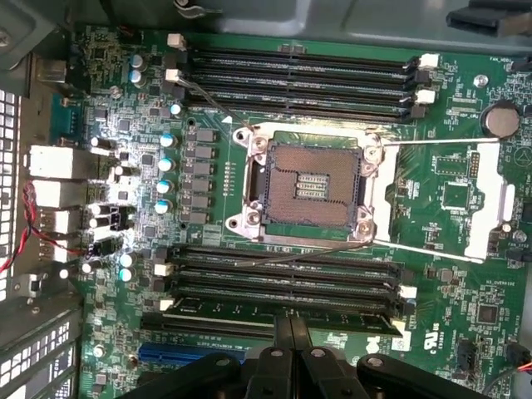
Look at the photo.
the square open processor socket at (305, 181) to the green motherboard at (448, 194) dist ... 9.1 cm.
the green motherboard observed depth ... 20.7 cm.
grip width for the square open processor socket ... 5.9 cm.
